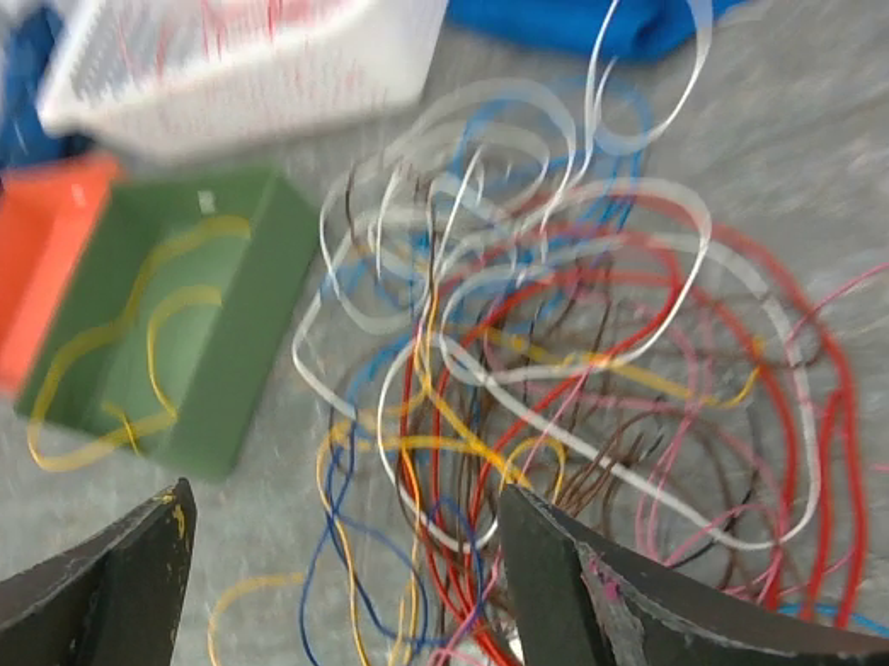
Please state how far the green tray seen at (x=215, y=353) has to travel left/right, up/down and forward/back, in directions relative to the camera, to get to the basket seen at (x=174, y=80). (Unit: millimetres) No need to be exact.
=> left by 35, up by 180 and forward by 34
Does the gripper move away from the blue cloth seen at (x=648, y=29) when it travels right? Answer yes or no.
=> No
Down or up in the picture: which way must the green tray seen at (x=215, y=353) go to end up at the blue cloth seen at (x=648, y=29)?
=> up
